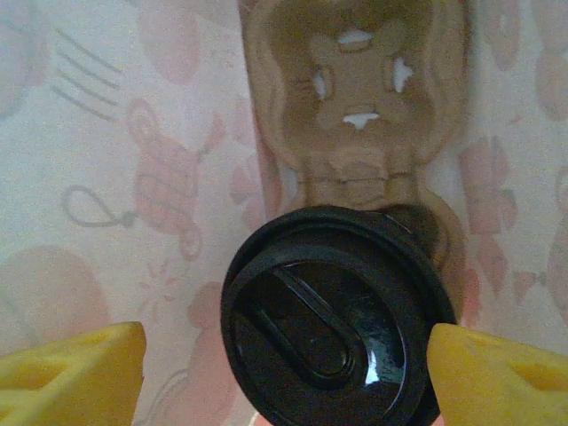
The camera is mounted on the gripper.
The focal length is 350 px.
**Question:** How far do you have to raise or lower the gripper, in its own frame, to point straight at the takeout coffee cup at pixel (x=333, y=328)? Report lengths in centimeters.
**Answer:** down by 2.2

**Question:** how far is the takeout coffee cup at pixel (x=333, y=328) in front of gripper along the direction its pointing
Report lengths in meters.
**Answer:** 0.026

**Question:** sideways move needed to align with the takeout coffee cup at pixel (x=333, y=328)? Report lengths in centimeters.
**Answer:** right by 1.6

